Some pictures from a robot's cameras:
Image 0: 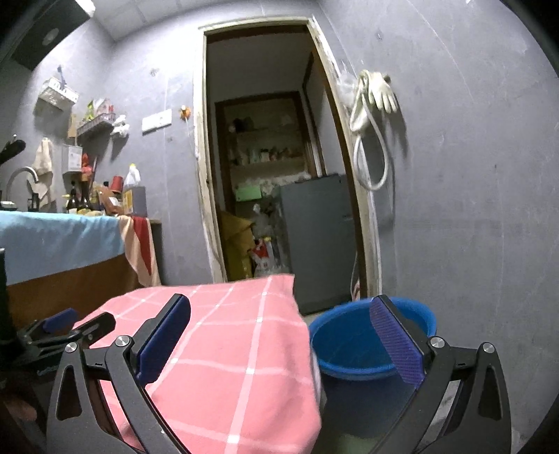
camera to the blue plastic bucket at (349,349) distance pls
~0.48 m
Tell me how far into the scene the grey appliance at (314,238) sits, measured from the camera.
~1.28 m
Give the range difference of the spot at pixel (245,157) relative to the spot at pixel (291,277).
~1.57 m
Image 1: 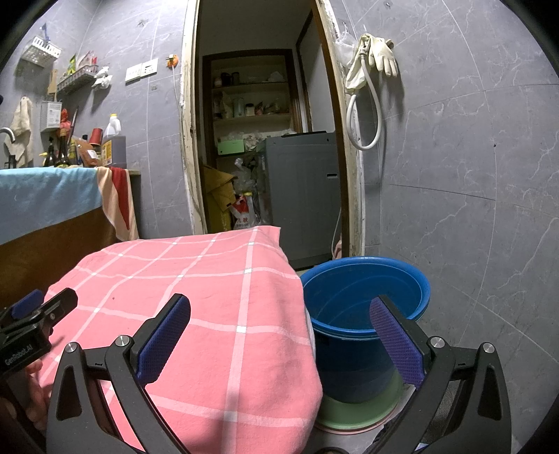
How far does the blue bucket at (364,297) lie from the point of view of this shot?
~0.50 m
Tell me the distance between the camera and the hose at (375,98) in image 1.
~0.68 m
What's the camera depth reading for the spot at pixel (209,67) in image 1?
~1.67 m
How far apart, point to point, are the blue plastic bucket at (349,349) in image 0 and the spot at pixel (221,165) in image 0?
~2.03 m
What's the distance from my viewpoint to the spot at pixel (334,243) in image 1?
~1.35 m
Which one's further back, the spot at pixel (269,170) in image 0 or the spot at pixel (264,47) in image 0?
the spot at pixel (269,170) in image 0
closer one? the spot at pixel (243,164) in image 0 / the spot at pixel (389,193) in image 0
the spot at pixel (389,193) in image 0
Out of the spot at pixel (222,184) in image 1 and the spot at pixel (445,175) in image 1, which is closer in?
the spot at pixel (445,175) in image 1
